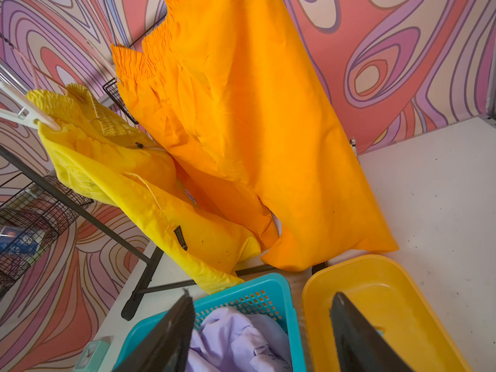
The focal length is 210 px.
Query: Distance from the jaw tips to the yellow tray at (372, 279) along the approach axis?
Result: 20 cm
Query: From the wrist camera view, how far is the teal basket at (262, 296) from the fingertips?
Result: 31 cm
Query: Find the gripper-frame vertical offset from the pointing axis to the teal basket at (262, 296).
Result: 24 cm down
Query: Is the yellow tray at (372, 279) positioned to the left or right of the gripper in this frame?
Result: right
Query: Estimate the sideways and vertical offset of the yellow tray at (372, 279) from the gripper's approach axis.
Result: 19 cm right / 21 cm down
